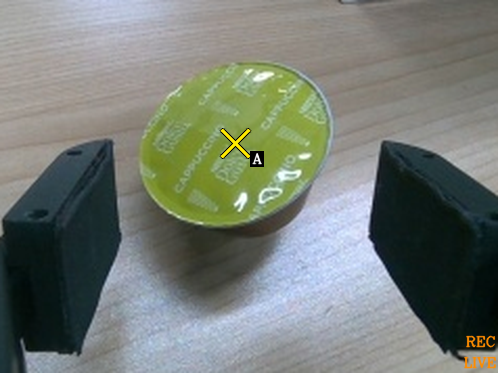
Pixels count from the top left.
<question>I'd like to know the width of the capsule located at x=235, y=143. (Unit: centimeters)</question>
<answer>5.2 centimetres</answer>
